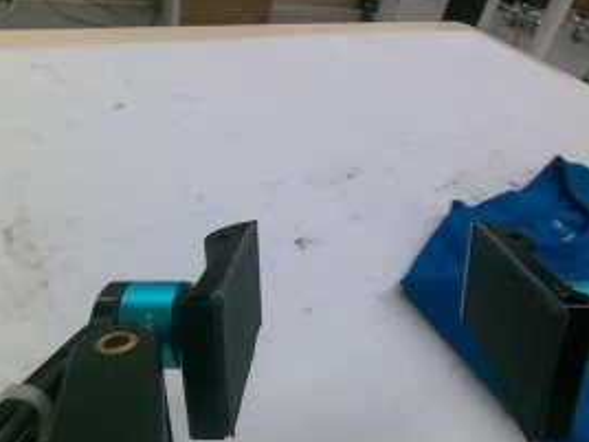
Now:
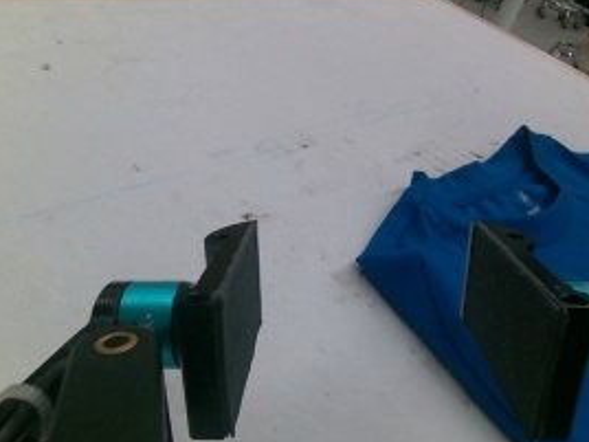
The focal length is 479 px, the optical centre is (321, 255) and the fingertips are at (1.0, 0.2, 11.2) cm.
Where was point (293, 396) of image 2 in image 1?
[343, 405]
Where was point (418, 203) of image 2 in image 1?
[456, 229]
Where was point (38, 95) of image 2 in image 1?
[114, 131]
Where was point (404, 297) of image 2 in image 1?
[445, 317]
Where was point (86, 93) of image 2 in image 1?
[155, 129]
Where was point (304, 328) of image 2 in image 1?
[352, 344]
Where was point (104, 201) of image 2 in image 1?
[173, 226]
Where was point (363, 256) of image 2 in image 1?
[406, 278]
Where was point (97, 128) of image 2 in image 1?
[165, 161]
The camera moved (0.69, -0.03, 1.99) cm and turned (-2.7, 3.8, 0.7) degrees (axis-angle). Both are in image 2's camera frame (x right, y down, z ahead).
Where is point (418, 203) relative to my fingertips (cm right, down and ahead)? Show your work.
In image 1: (456, 229)
Lens distortion: small
With the camera's turn undone = (456, 229) rotated by (2.7, -3.8, -0.7) degrees = (422, 205)
Parallax in x = 422 - 418 = 4 px, too small to triangulate
Estimated depth: about 24.0 cm
Right of the camera = (x - centre x) * depth / focal length = (418 - 321) * 24.0 / 479 = 4.9 cm
Down from the camera = (y - centre y) * depth / focal length = (203 - 255) * 24.0 / 479 = -2.6 cm
From the fingertips = (right, down, depth) - fingertips = (4.9, -2.6, 24.0) - (1.0, 0.2, 11.2) = (3.9, -2.8, 12.8) cm
Between the fingers? no
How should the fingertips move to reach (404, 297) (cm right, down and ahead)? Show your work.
In image 1: (445, 317)
Lens distortion: small
With the camera's turn undone = (445, 317) rotated by (2.7, -3.8, -0.7) degrees = (412, 292)
Parallax in x = 412 - 404 = 8 px, too small to triangulate
Estimated depth: about 19.5 cm
Right of the camera = (x - centre x) * depth / focal length = (404 - 321) * 19.5 / 479 = 3.4 cm
Down from the camera = (y - centre y) * depth / focal length = (297 - 255) * 19.5 / 479 = 1.7 cm
From the fingertips = (right, down, depth) - fingertips = (3.4, 1.7, 19.5) - (1.0, 0.2, 11.2) = (2.4, 1.5, 8.3) cm
Between the fingers? no
